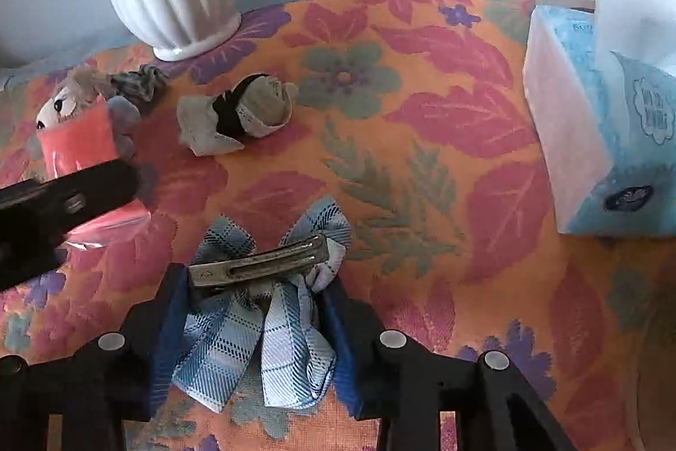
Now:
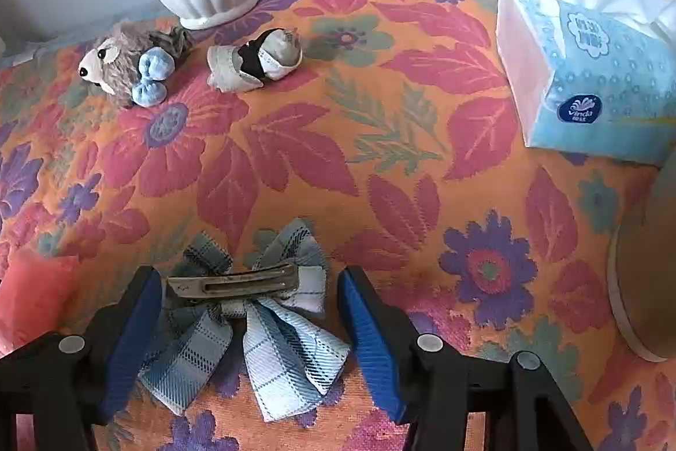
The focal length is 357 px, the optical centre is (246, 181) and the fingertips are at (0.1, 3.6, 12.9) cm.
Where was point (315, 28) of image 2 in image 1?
[306, 63]
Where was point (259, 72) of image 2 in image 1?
[239, 132]
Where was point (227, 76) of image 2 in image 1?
[200, 137]
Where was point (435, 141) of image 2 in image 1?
[452, 228]
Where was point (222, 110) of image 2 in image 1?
[196, 178]
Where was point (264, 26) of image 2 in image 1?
[247, 63]
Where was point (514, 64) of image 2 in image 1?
[549, 121]
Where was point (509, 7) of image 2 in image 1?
[547, 51]
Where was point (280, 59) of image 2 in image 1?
[263, 116]
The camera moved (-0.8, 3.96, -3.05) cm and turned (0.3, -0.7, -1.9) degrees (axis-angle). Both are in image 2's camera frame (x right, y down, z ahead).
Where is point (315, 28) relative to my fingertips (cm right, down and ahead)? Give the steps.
In image 1: (306, 63)
Lens distortion: too large to triangulate
Depth ~ 23.3 cm
Right of the camera ~ 4.9 cm
Down from the camera ~ -10.8 cm
Offset = (right, down, depth) - fingertips = (4.9, -10.8, 23.3) - (0.1, 3.6, 12.9) = (4.8, -14.4, 10.4) cm
Between the fingers? no
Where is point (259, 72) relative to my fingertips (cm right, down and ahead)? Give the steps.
In image 1: (239, 132)
Lens distortion: small
With the camera's turn undone = (239, 132) rotated by (-0.3, 0.7, 1.9) degrees = (245, 134)
Parallax in y = 134 - 72 = 62 px
Pixels from centre = 134 - 181 = -47 px
Depth = (focal length * move down - pixels from centre * move ahead) / parallax = (357 * 3.96 - (-47) * (-3.05)) / 62 = (1413.72 - 143.35) / 62 = 1270.37 / 62 = 20.5 cm
Right of the camera ~ 0.8 cm
Down from the camera ~ -6.5 cm
Offset = (right, down, depth) - fingertips = (0.8, -6.5, 20.5) - (0.1, 3.6, 12.9) = (0.7, -10.1, 7.6) cm
Between the fingers? no
